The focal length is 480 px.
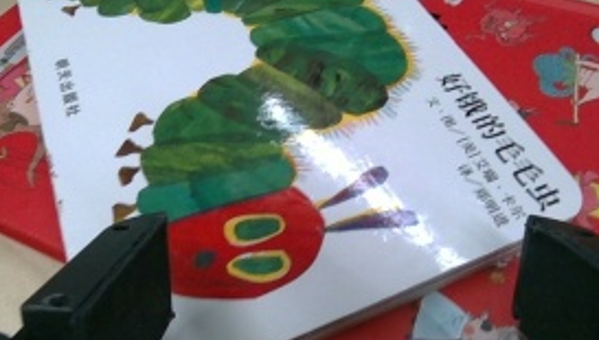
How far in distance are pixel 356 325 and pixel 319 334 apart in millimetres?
11

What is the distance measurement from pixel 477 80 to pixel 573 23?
2.70 inches

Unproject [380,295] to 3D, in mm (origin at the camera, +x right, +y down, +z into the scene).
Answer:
(19, 29, 109)

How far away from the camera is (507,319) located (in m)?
0.116

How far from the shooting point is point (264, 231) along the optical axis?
0.118 metres

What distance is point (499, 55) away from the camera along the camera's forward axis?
0.571ft

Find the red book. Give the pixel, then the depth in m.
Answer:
(589, 106), 0.158 m

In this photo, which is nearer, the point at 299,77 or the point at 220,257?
the point at 220,257

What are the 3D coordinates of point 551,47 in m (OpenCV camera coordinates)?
(0.092, -0.044, 0.177)

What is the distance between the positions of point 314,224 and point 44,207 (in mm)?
80

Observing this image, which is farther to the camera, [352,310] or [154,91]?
[154,91]

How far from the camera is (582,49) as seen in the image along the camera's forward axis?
0.578 feet

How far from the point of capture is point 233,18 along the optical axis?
0.539 feet

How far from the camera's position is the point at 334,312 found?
0.106m

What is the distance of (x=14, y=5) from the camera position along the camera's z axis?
0.196 m

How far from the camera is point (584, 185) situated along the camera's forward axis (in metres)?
0.139
